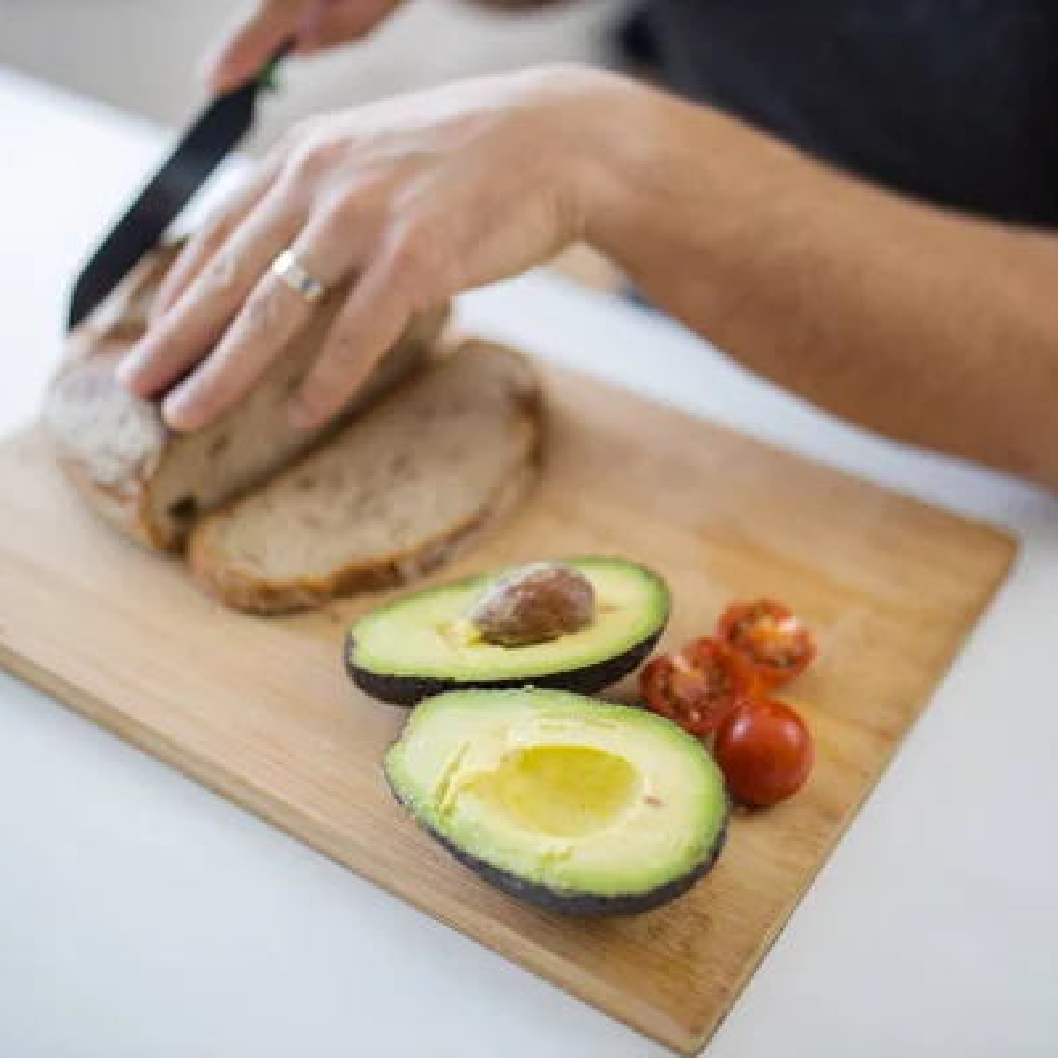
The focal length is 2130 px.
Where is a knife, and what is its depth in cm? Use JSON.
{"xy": [170, 191], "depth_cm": 80.7}
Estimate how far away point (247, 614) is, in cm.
71.7
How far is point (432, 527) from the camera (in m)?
0.74
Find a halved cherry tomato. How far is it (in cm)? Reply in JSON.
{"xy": [694, 686], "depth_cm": 67.9}
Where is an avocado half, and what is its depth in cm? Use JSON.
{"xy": [562, 797], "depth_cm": 62.0}
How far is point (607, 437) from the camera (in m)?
0.80
